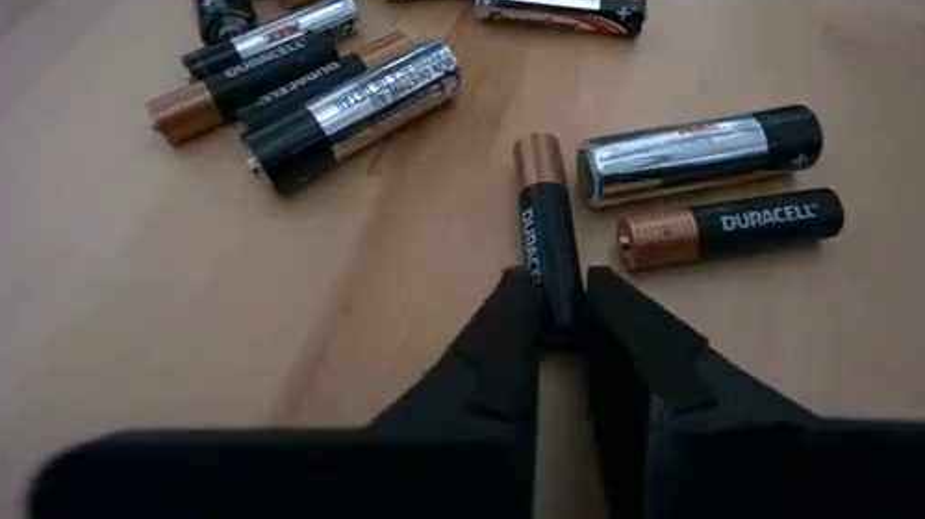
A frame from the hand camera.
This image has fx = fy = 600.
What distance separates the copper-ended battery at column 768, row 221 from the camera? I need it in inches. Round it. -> 4 inches
